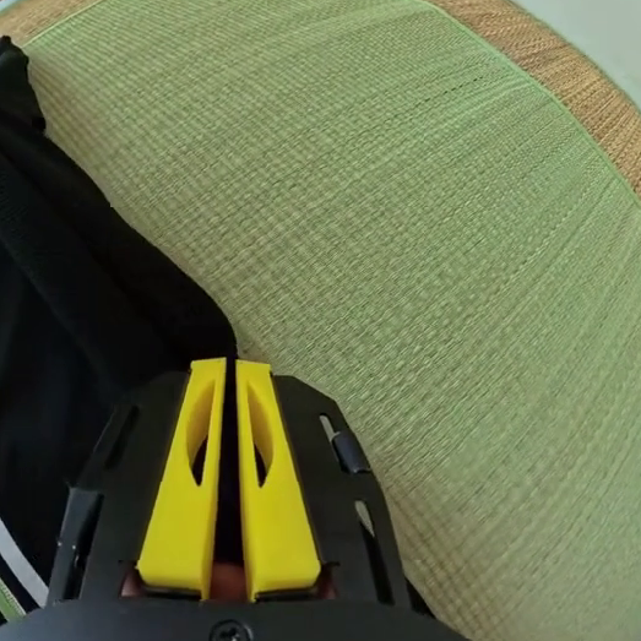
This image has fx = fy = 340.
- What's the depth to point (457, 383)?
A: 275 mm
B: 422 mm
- A
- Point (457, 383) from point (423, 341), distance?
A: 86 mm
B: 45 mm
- B
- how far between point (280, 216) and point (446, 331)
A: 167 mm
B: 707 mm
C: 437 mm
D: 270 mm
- A
